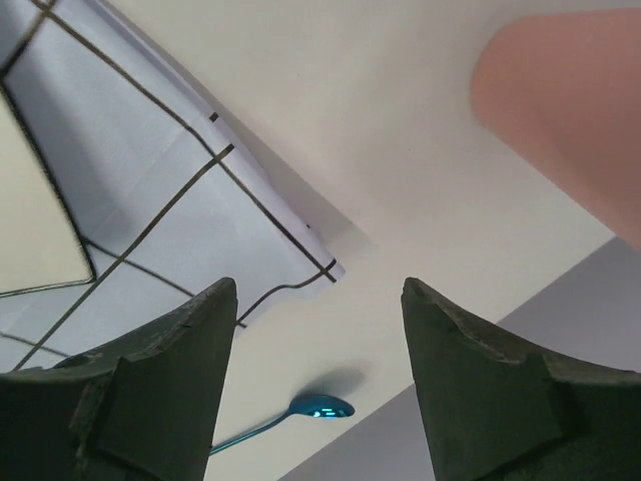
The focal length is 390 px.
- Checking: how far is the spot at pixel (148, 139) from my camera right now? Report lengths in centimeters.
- around 18.2 centimeters
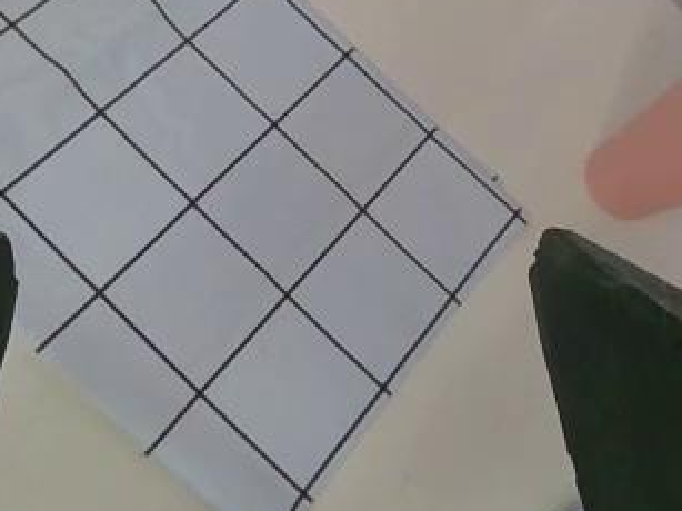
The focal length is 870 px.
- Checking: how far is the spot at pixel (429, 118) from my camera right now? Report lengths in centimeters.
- around 63.0 centimeters
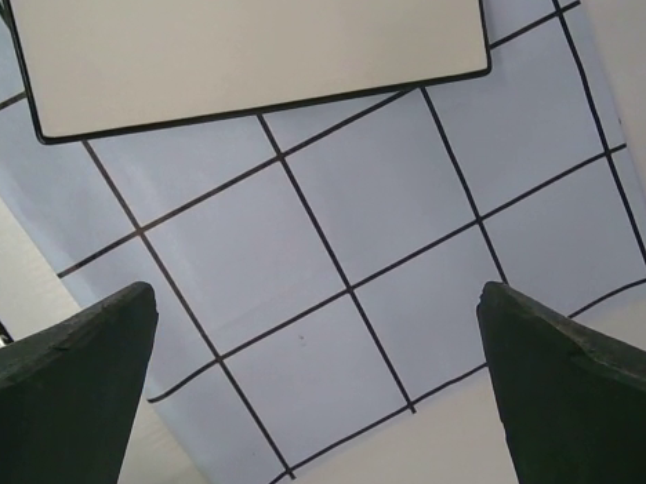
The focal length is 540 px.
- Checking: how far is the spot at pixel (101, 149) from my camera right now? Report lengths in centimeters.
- around 26.6 centimeters
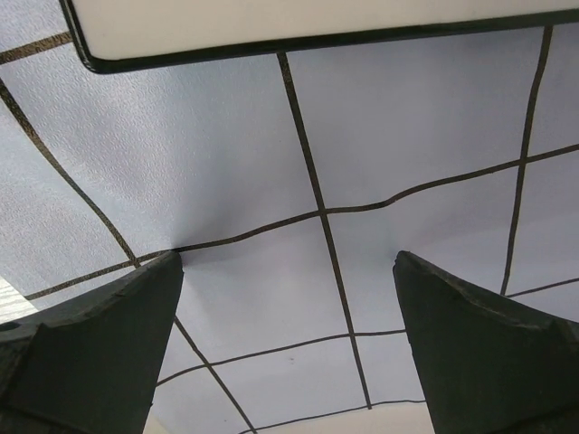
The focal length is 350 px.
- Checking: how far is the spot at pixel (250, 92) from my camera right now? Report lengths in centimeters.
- around 11.4 centimeters
